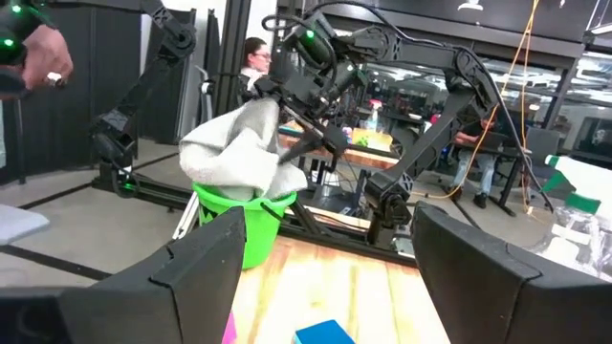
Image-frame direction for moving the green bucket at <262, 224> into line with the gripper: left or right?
right
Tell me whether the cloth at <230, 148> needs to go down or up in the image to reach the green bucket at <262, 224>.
down
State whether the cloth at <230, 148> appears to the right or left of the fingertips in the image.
left
